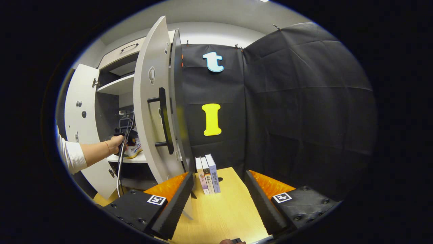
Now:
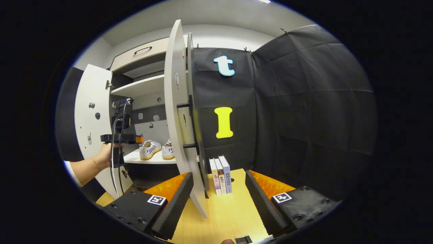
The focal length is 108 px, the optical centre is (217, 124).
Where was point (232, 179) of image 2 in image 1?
[221, 179]
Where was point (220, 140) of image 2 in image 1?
[207, 138]
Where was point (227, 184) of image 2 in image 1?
[215, 184]
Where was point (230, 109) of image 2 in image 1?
[218, 106]
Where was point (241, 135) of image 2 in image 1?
[230, 133]
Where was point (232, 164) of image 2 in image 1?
[219, 163]
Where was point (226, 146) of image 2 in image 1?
[214, 144]
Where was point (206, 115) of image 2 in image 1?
[193, 111]
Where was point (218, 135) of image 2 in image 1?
[205, 133]
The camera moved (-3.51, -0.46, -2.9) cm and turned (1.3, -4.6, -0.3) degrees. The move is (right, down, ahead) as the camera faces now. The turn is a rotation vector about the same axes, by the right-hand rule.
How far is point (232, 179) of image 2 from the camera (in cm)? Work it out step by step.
In image 1: (221, 179)
Lens distortion: too large to triangulate
Depth ≈ 73.7 cm
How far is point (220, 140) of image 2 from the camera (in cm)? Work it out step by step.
In image 1: (207, 138)
Lens distortion: small
Without the rotation = (207, 138) rotated by (-1.3, 4.6, 0.3) degrees = (216, 140)
Parallax in x = 216 - 220 = -4 px, too small to triangulate
Depth ≈ 103.7 cm
